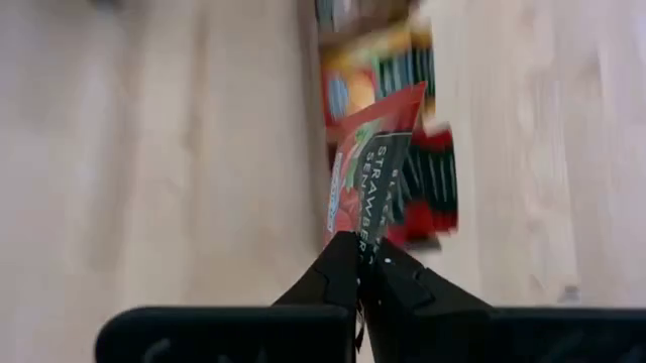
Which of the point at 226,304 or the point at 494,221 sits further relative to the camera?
the point at 494,221

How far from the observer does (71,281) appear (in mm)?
237

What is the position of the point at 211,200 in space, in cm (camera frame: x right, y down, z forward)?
(-8.9, 1.3, 25.9)

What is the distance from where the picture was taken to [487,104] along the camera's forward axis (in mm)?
308

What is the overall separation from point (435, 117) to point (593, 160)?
16.4cm

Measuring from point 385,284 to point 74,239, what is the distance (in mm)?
261

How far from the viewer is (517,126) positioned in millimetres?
309

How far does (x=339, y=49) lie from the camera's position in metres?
0.247

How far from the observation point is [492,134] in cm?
30.4

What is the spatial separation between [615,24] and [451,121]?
0.224 meters

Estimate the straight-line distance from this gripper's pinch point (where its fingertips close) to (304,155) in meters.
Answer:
0.174

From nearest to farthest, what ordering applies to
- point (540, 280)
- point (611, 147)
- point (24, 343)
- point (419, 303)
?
point (419, 303) → point (24, 343) → point (540, 280) → point (611, 147)

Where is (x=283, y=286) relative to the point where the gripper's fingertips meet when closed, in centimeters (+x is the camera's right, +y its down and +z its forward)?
(-4.3, 6.2, 14.8)

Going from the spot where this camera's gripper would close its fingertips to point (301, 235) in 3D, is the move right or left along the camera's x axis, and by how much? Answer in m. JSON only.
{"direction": "left", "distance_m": 0.029}

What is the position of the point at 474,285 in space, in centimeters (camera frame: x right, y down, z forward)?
(12.8, 8.7, 27.9)

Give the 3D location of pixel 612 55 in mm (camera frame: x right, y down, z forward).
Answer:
(298, -132, 337)

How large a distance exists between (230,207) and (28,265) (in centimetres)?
14.7

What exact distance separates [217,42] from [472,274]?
11.64 inches

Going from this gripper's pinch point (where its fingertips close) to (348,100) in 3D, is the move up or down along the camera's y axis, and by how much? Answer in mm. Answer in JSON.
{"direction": "up", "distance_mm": 79}

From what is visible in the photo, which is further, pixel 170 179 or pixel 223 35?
pixel 223 35

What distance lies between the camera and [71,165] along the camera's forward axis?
0.249 m

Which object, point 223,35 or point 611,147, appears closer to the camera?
point 223,35

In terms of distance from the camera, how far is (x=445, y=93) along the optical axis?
0.303m

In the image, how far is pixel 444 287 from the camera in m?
0.066

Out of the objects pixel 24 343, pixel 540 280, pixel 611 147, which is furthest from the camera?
pixel 611 147

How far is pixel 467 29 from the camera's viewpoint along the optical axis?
0.318 meters

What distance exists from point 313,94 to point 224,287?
174 millimetres
